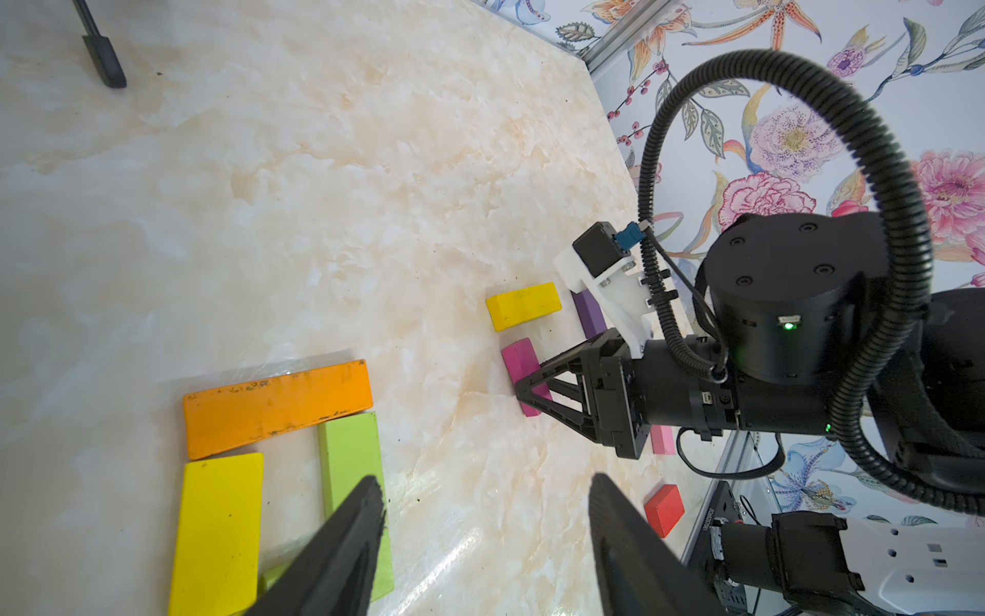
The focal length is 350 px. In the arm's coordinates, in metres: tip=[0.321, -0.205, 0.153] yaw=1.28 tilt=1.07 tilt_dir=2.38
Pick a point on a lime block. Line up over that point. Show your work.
Lime block: pixel (352, 458)
Spot straight below the gripper: (335, 484)
Gap right in the picture ≈ 0.007 m
Gap up in the picture ≈ 0.011 m
Picture right, in the arm's axes = (cos(yaw), sin(yaw)) = (cos(1.28), sin(1.28)) = (0.287, 0.958)
Picture up, in the arm's axes = (-sin(yaw), cos(yaw)) = (-0.958, 0.287)
Move = gap right × picture right + gap up × picture up = 0.007 × (0.287, 0.958) + 0.011 × (-0.958, 0.287) = (-0.009, 0.010) m
New position = tip + move = (0.321, -0.205) + (-0.009, 0.010) = (0.312, -0.195) m
Length of the move = √((-0.009)² + 0.010²) = 0.013 m
Lined up already (within 0.02 m)? 0.013 < 0.02, so yes
